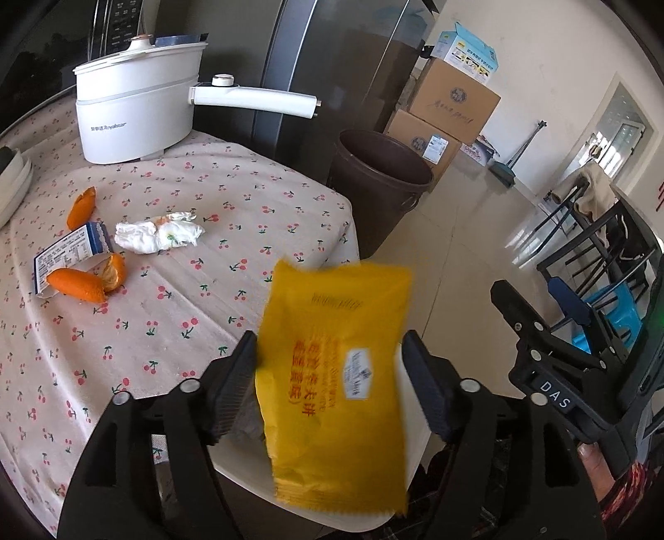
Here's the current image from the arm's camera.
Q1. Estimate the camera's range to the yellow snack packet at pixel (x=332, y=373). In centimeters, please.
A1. roughly 11.3 centimetres

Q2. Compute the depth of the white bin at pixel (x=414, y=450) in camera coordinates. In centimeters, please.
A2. roughly 22.2 centimetres

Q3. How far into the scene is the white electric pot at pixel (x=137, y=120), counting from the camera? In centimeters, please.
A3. roughly 22.7 centimetres

